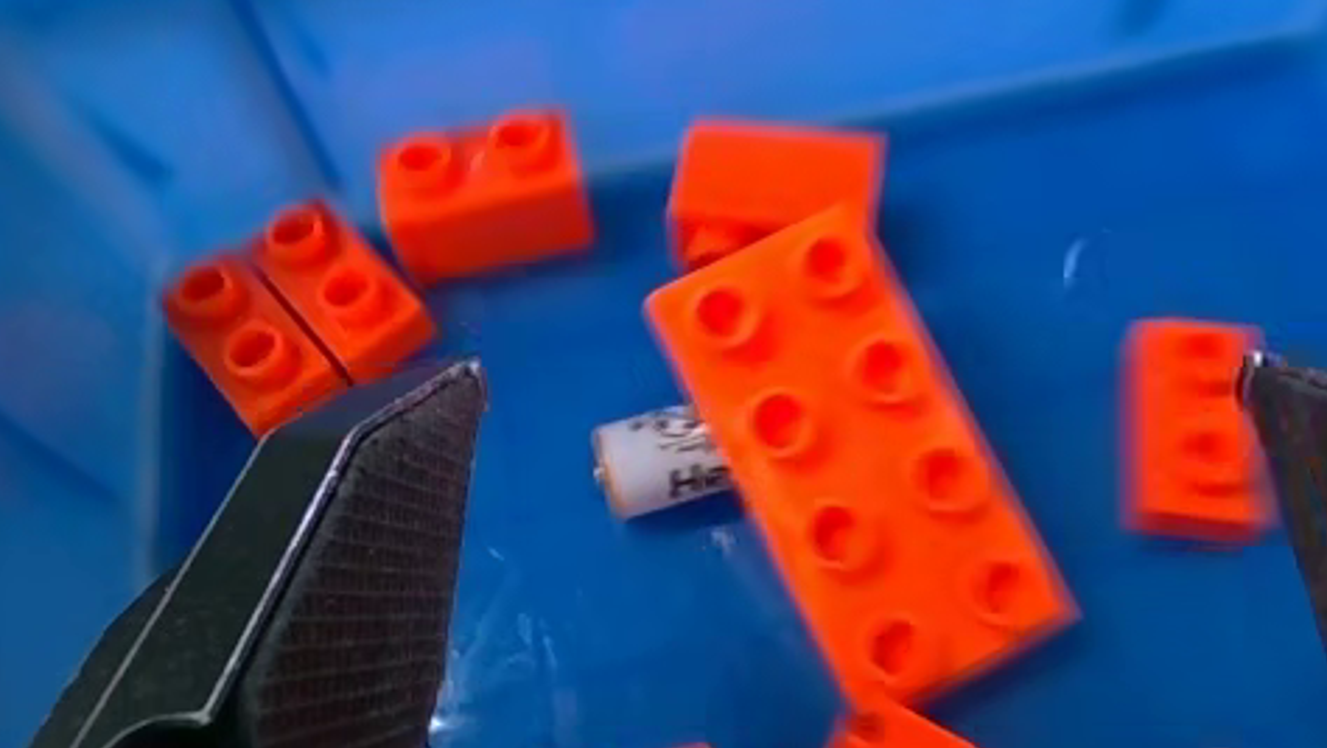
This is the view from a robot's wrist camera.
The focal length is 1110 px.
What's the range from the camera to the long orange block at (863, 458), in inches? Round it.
6 in.
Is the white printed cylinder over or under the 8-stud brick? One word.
Under
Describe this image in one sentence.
Wrist-cam view of dark gripper jaws over a blue bin holding several orange toy bricks and a white cylinder with black print, partly covered by the largest brick.
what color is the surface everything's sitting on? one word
Blue
